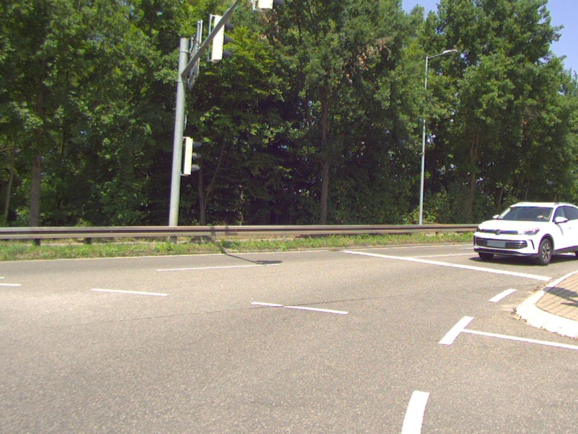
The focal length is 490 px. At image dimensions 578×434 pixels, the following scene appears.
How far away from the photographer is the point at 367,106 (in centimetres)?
2289

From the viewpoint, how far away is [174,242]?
1479cm

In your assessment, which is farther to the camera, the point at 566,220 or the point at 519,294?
the point at 566,220

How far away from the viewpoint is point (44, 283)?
8311 millimetres

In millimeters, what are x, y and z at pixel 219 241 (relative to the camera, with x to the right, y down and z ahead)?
(-2250, 763, 15538)

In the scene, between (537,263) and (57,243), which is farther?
(57,243)

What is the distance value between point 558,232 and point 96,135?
50.3 feet

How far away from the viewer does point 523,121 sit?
30.7m

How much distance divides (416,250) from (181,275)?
8544mm

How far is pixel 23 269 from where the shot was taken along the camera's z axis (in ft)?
33.1

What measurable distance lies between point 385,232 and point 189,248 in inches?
329

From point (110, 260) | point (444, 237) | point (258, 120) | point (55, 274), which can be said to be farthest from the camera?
point (444, 237)

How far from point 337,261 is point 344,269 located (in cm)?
119

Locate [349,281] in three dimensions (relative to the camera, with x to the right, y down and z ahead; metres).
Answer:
(1.08, 1.12, 8.78)

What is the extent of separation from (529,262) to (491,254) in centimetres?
155

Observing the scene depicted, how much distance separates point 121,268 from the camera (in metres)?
10.2

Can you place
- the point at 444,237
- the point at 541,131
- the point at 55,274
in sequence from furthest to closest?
the point at 541,131
the point at 444,237
the point at 55,274

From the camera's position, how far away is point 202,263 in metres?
11.4

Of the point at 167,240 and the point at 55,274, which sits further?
the point at 167,240

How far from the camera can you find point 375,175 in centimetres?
2402

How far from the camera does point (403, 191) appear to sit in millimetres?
26485

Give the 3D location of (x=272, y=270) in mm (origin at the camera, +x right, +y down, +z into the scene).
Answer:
(-343, 1063, 10164)

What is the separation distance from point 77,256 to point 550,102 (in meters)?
24.1
